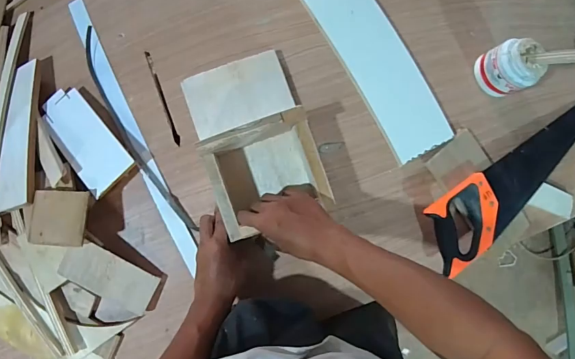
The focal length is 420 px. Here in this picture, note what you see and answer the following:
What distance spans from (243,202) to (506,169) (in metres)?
0.445

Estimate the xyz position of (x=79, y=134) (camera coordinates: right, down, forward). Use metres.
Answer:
(-0.328, -0.084, 0.614)

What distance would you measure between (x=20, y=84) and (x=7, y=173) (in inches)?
6.23

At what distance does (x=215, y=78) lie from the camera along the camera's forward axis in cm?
63.8

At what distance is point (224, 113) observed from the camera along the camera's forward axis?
2.097 ft

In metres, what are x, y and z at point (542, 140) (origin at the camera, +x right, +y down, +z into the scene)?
(0.465, -0.094, 0.674)

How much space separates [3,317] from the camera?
0.612 metres

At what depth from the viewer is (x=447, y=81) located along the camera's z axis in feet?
2.237

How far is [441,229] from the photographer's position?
24.65 inches

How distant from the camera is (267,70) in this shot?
644 mm

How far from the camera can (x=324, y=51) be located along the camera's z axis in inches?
26.13

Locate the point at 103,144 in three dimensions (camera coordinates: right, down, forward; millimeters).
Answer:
(-284, -64, 613)

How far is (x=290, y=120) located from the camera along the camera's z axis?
0.573 meters

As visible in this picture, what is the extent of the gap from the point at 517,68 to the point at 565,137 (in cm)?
23.9

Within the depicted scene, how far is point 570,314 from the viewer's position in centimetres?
141.4

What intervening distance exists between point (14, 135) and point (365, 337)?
64.8 cm
